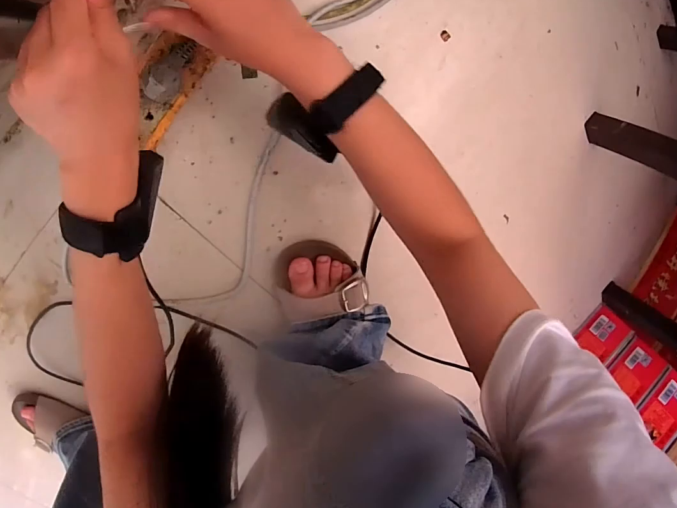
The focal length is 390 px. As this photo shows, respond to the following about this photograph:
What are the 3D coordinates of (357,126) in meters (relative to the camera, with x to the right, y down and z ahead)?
(0.015, -0.091, 0.274)

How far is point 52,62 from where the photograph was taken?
12.7cm

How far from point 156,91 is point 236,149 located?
0.382 feet

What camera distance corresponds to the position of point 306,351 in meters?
0.388

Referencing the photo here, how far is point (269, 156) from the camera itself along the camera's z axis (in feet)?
1.321

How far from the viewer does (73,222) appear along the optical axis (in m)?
0.199

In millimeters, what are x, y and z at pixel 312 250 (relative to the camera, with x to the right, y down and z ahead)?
(-30, -4, 449)

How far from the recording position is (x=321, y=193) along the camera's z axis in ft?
1.454

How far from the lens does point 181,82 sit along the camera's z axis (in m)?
0.311

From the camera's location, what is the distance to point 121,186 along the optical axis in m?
0.202

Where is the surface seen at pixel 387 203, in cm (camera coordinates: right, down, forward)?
(3.9, -3.9, 30.8)

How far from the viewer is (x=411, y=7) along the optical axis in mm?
380

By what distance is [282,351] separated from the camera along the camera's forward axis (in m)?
0.381
